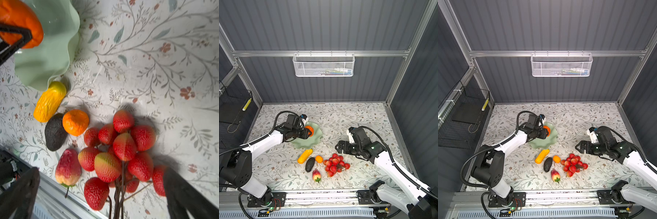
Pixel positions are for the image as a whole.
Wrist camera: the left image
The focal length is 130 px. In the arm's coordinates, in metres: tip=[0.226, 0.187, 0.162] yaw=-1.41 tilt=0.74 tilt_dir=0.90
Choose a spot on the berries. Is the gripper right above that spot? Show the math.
Berries: at (123, 146)
Going straight down, the gripper lands at: (142, 139)
Gap right in the picture ≈ -0.020 m
Gap up in the picture ≈ -0.005 m
Picture right, in the arm's axes = (cos(yaw), sin(yaw)) = (cos(-1.41), sin(-1.41)) = (0.160, -0.987)
Picture up, in the arm's axes = (-sin(yaw), cos(yaw)) = (0.987, 0.160)
Move = gap right × picture right + gap up × picture up = -0.020 × (0.160, -0.987) + (-0.005) × (0.987, 0.160) = (-0.008, 0.019) m
New position = tip + move = (0.226, 0.187) + (-0.008, 0.019) = (0.218, 0.206) m
Distance to move = √((-0.008)² + 0.019²) = 0.021 m
Lined up (within 0.02 m)? 0.021 ≥ 0.02, so no
